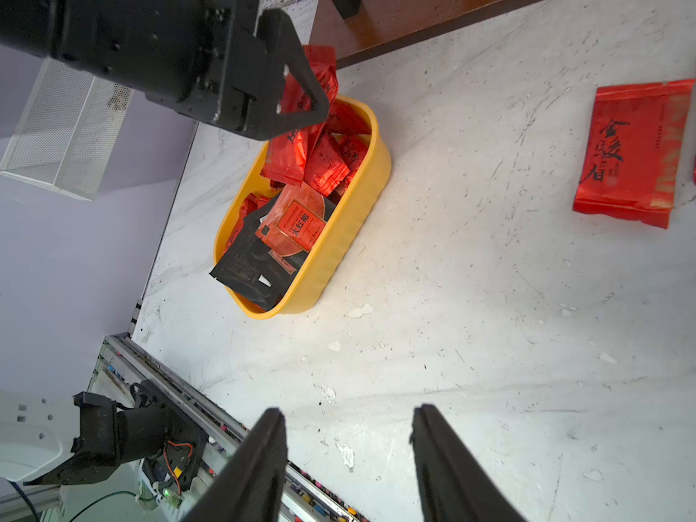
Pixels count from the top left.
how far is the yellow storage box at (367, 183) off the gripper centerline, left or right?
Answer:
1.9 centimeters right
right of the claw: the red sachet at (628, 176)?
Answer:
Yep
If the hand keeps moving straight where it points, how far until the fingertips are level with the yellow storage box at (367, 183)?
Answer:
About 23.6 centimeters
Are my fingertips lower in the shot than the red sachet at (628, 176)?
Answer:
Yep
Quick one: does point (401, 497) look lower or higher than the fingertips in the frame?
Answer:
Lower
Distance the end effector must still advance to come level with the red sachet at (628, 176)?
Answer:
About 15.4 centimeters
